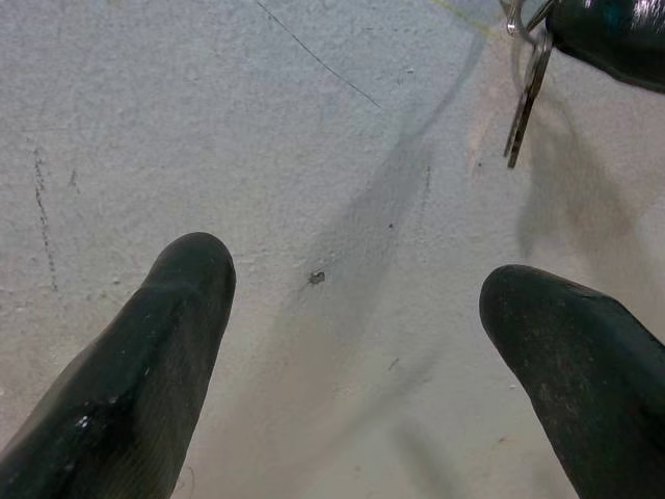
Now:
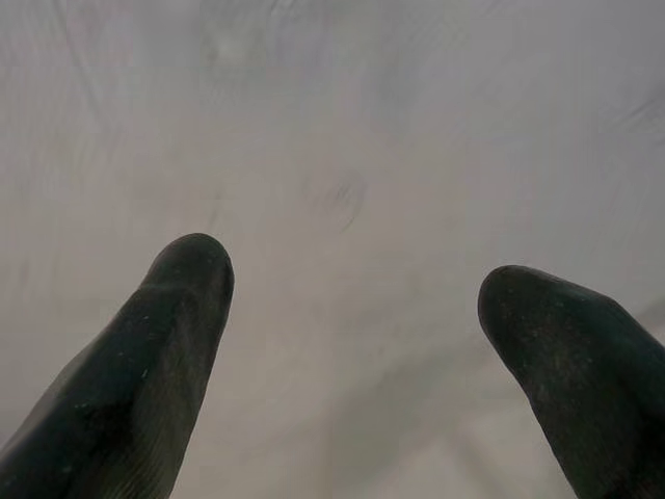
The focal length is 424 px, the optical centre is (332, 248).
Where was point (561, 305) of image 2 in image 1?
on the gripper
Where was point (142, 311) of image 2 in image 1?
on the gripper
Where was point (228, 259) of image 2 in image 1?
on the gripper
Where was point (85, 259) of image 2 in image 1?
out of view
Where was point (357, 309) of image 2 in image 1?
out of view
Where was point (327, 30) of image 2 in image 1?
hidden
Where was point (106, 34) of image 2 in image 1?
out of view
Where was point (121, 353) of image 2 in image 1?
on the gripper
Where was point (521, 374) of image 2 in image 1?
on the gripper
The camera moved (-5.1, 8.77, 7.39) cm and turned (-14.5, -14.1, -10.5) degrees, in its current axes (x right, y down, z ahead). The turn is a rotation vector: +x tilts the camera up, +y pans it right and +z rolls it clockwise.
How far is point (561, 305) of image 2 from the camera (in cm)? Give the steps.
In image 1: it moves with the camera, so can't triangulate
Depth ≈ 7.6 cm
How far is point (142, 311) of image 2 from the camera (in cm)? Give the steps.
In image 1: it moves with the camera, so can't triangulate
Depth ≈ 6.8 cm
